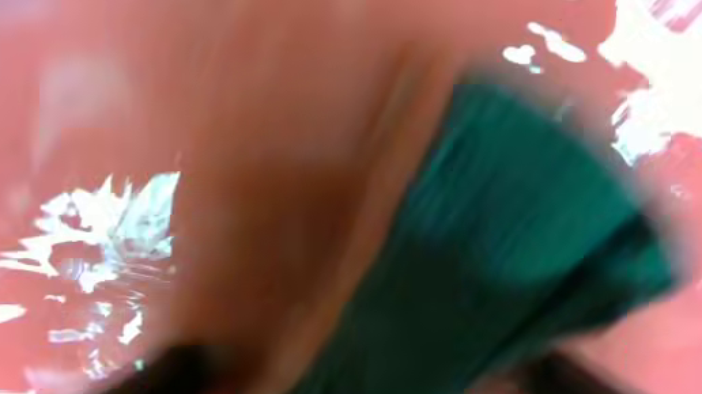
- Relative to my gripper, is the dark green cloth seen at column 514, row 226 on the left or the right?
= right
- up or down, gripper frame, gripper line to the dark green cloth seen at column 514, row 226, how far
(in cm) Count down as positive.
= -3.3
